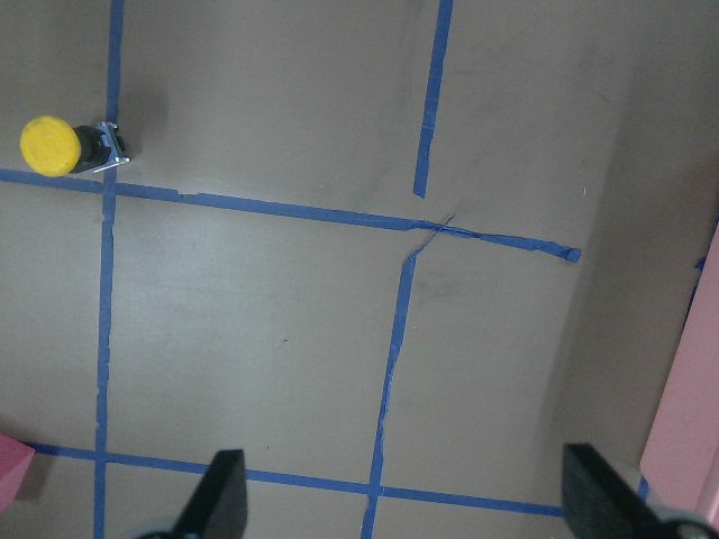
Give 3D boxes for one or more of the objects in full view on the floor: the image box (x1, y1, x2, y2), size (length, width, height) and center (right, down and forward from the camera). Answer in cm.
1. yellow and black cylinder: [20, 116, 110, 176]; [3.7, 3.5, 7.6]; [-19.8, -8.6, 37.0] cm

